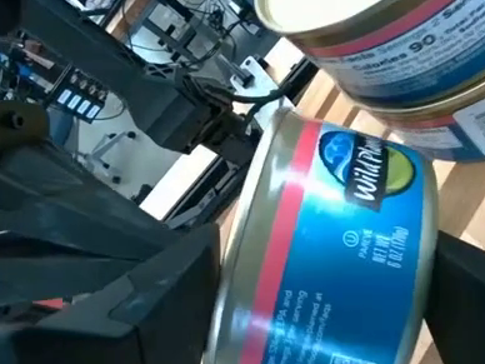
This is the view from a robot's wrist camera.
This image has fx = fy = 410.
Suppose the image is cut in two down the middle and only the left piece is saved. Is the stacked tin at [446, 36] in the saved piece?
No.

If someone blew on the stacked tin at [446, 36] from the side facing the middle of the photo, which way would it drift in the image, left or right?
Right.

